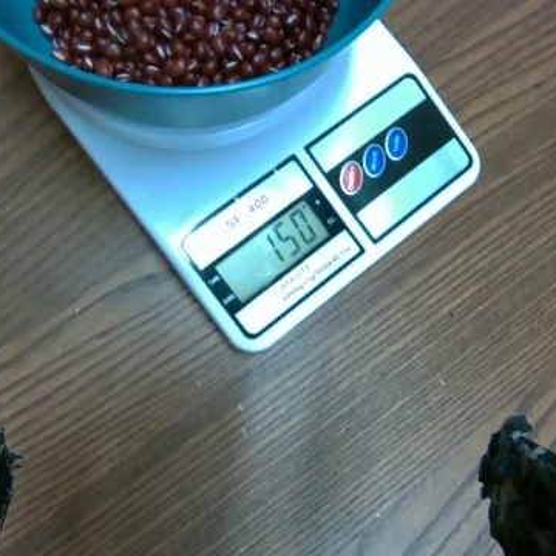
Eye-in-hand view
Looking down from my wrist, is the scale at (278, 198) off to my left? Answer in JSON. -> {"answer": false}
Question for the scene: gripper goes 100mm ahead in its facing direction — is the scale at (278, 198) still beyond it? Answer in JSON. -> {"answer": true}
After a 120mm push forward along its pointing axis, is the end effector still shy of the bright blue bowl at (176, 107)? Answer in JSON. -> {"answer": false}
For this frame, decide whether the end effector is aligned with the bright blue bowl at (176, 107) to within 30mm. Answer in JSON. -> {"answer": false}
